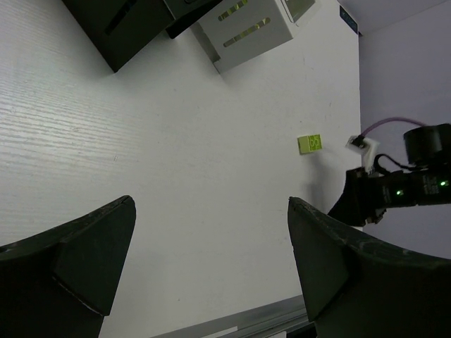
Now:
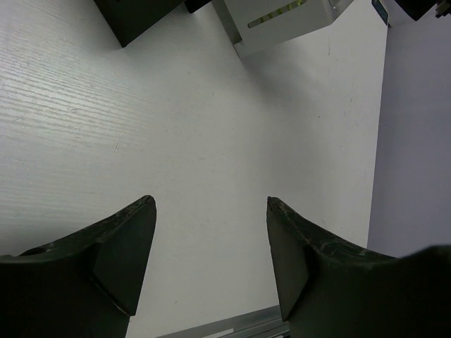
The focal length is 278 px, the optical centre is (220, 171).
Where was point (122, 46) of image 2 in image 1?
[114, 71]
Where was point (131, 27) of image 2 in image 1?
[120, 55]
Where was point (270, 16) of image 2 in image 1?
[242, 35]
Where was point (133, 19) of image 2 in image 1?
[122, 48]
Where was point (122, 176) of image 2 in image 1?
[121, 185]
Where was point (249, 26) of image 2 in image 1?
[225, 45]
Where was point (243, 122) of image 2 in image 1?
[228, 130]
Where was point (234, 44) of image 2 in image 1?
[213, 62]
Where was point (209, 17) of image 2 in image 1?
[189, 40]
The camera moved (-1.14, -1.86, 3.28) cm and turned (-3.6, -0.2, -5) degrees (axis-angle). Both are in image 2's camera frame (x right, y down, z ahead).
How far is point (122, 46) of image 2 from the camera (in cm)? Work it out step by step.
In image 1: (114, 71)
Lens distortion: small
Without the rotation = (114, 71) rotated by (3.6, 0.2, 5) degrees = (122, 42)
Shift in y = 42 - 46 = -4 px, too small to triangulate
Depth ~ 26.7 cm
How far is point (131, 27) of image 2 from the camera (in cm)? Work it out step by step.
In image 1: (120, 55)
Lens distortion: small
Without the rotation = (120, 55) rotated by (3.6, 0.2, 5) degrees = (130, 25)
Shift in y = 25 - 27 = -2 px, too small to triangulate
Depth ~ 24.0 cm
